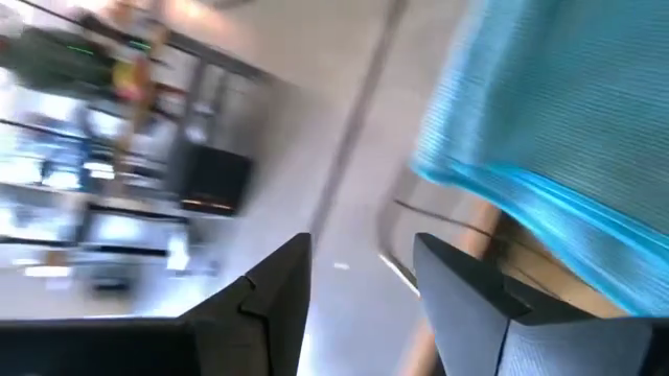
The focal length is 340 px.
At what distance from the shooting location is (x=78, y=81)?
239.1 cm

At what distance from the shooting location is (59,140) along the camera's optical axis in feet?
8.130

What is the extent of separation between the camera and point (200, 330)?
35mm

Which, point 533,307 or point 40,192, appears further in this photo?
point 40,192

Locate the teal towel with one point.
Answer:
(566, 115)

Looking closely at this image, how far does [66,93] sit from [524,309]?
3.150m

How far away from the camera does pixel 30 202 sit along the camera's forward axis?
249.8 centimetres

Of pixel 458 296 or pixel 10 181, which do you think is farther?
pixel 10 181

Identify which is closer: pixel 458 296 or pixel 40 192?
pixel 458 296

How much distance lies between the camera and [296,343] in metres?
0.081

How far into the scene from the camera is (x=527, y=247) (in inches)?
9.06

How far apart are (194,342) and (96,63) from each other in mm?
3053

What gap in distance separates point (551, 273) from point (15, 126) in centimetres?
328.8

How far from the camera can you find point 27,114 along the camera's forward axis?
238.3 centimetres

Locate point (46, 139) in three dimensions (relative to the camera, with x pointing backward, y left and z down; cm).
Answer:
(-245.0, 212.8, -37.8)

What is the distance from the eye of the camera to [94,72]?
7.884ft

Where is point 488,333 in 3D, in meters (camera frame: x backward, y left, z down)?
(-0.065, -0.029, 0.027)

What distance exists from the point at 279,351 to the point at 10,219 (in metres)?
3.394
